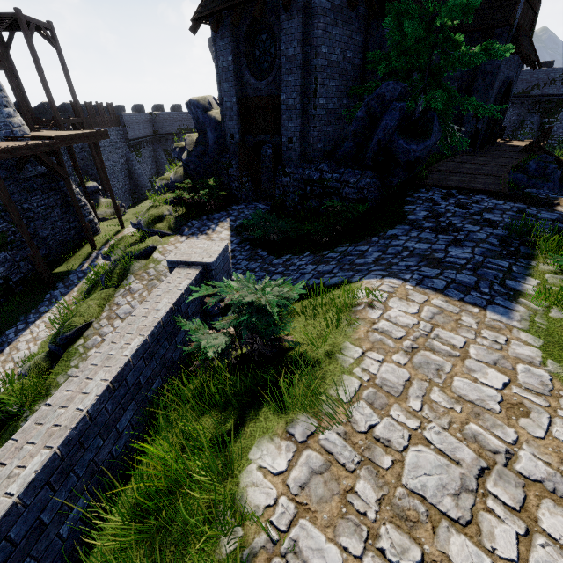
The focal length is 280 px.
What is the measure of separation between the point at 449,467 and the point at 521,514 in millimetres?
468

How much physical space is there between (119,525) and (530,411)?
3990mm

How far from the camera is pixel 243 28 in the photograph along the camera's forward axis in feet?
37.1

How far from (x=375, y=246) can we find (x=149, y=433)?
5.99m

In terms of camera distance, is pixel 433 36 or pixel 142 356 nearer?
pixel 142 356

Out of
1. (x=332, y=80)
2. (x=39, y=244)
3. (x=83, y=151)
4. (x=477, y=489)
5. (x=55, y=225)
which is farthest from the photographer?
(x=83, y=151)

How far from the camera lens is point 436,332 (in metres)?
3.67

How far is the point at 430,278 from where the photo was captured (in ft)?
16.0

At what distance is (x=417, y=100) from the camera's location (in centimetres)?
963

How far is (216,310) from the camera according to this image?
571 cm

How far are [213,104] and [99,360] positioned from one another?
1632 centimetres

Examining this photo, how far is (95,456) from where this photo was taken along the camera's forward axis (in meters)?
3.03

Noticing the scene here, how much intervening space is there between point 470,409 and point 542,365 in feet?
4.03

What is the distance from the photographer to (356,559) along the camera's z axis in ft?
6.06

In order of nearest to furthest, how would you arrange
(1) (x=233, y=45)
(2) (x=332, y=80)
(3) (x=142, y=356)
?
(3) (x=142, y=356), (2) (x=332, y=80), (1) (x=233, y=45)

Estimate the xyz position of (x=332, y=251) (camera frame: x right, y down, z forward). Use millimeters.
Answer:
(1413, -833, 7730)

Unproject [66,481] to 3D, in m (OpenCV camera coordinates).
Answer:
(-2.05, 1.91, 2.68)

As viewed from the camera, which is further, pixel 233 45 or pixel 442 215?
pixel 233 45

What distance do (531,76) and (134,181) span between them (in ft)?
159

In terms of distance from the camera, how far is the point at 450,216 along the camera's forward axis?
7.65m

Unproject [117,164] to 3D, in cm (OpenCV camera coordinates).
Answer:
(-1770, -1267, 3038)

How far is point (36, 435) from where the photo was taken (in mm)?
2652

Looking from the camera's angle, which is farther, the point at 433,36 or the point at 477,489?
the point at 433,36
